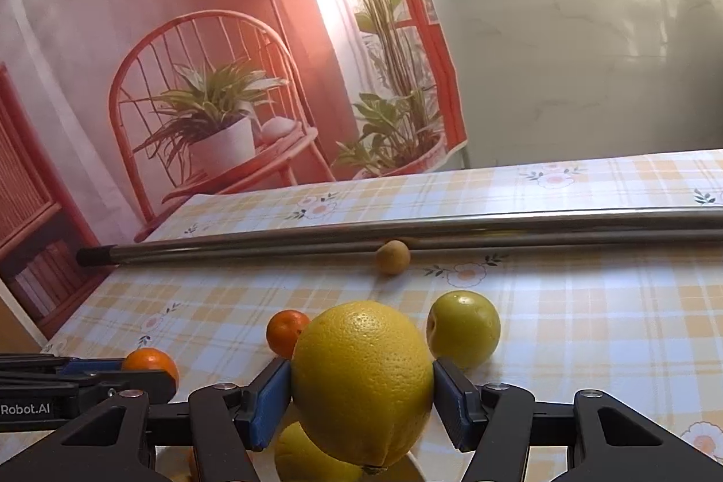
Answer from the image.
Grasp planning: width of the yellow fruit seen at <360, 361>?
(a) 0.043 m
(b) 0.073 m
a
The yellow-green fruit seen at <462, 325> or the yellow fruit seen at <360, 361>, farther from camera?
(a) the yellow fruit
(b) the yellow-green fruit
b
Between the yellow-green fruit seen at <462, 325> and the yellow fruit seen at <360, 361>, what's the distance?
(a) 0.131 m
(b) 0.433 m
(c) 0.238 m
a
